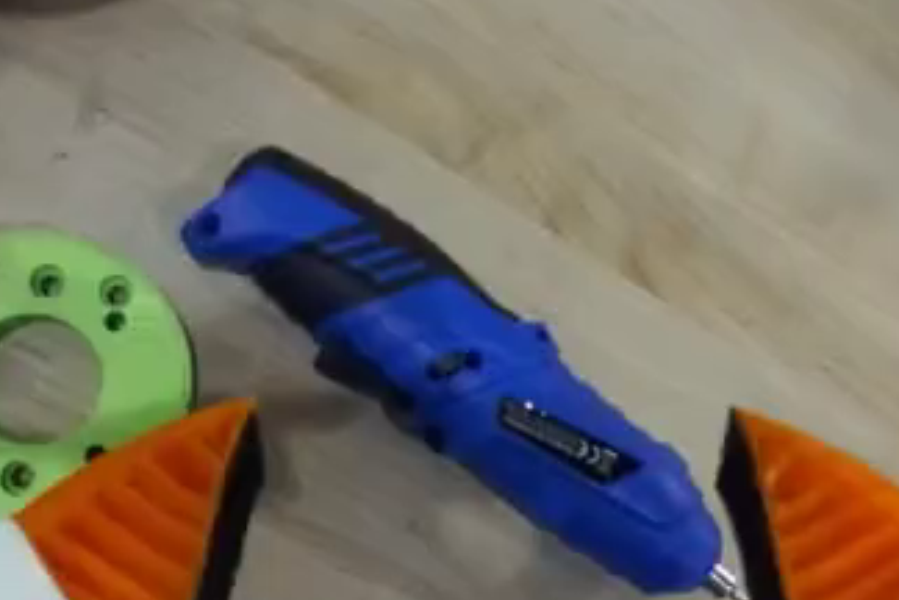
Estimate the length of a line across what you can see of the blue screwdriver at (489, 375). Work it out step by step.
True size ~ 5.0 cm
Opposite edges: (436, 447), (531, 321)
Size in the image = sqrt((531 - 436)**2 + (447 - 321)**2) = 158 px
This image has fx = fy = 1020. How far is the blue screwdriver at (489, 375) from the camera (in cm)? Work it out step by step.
Distance from the camera = focal length * true size / size in the image = 1020 * 5.0 / 158 = 32.3 cm
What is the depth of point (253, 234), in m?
0.30
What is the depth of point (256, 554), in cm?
33.3
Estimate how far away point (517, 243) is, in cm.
36.6
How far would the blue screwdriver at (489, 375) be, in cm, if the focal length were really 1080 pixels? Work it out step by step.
Distance from the camera = focal length * true size / size in the image = 1080 * 5.0 / 158 = 34.2 cm
